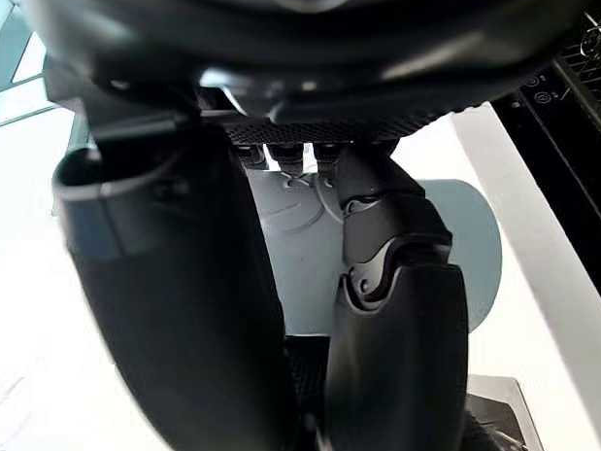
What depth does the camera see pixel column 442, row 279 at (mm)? About 65 mm.
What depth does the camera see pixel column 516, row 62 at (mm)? About 48 mm.
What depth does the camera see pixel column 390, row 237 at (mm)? About 68 mm.
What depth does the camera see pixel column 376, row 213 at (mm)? About 76 mm.
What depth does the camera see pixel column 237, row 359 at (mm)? About 61 mm.
